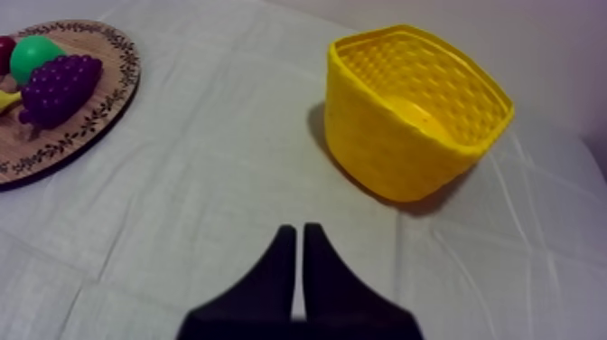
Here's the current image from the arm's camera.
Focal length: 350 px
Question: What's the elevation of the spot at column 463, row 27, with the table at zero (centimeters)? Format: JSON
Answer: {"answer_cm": 8.4}

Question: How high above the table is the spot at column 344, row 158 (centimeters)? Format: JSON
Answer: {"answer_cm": 2.2}

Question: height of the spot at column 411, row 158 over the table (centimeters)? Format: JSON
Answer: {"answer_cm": 7.4}

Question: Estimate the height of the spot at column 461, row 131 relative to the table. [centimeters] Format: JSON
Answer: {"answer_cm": 2.6}

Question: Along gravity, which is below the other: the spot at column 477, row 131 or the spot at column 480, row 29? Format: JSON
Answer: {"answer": "spot at column 477, row 131"}

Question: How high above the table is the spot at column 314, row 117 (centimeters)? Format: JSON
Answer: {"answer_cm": 0.0}

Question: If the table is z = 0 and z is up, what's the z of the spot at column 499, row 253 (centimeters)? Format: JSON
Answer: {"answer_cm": 0.0}

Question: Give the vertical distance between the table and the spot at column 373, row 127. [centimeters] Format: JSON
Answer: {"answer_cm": 7.8}

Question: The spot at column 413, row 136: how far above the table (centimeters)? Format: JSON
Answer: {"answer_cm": 9.6}

